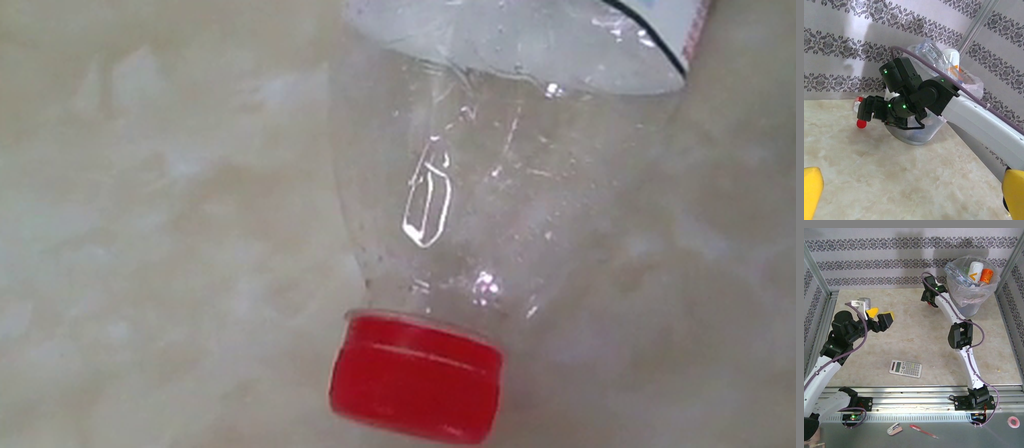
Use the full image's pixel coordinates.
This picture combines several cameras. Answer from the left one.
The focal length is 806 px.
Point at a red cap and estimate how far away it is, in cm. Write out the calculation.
Position in the image: (417, 379)
Edges: (337, 359), (497, 398)
Apparent span = √((497 - 337)² + (398 - 359)²) = 165 px
True span ≈ 3.2 cm
Depth = focal length × true span / apparent span = 806 × 3.2 / 165 = 15.6 cm
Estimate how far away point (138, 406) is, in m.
0.190
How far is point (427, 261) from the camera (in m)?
0.188
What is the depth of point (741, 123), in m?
0.185
